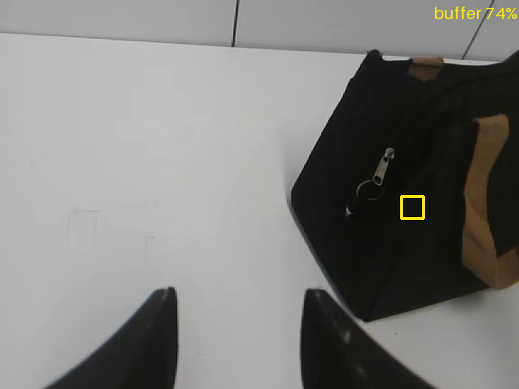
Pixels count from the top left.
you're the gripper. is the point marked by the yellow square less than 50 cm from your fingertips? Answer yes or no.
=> Yes.
